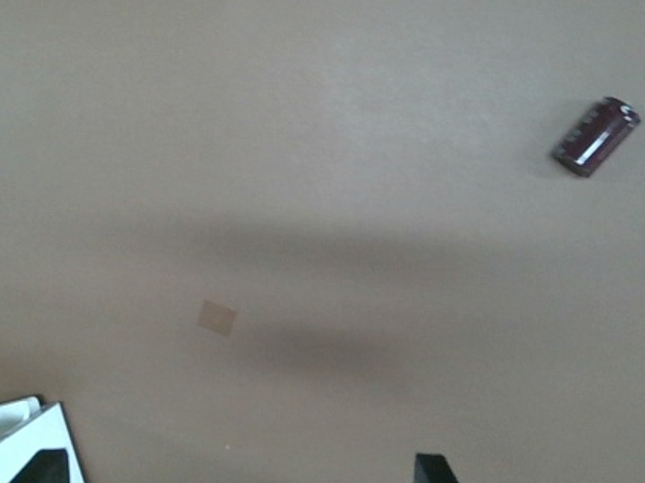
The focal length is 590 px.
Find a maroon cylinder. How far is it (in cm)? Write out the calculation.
Position in the image: (609, 120)
Endpoints: (580, 121), (612, 151)
Apparent size = sqrt((612 - 580)^2 + (151 - 121)^2) = 44 px
Actual size ≈ 3.0 cm
Distance from the camera = focal length * actual size / apparent size = 590 * 3.0 / 44 = 40.2 cm
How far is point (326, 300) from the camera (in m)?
0.477
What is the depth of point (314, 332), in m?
0.483
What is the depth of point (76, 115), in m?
0.489
